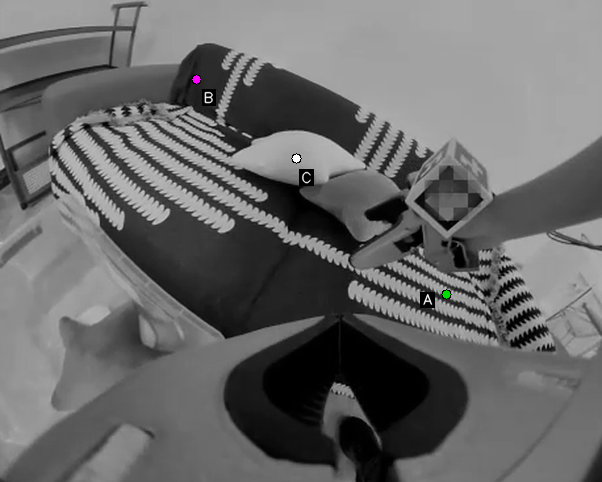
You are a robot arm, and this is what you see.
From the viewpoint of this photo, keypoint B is six hundred seventy-three millimetres away.
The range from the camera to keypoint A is five hundred fourteen millimetres.
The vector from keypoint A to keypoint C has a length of six hundred five millimetres.
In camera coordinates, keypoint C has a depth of five hundred millimetres.
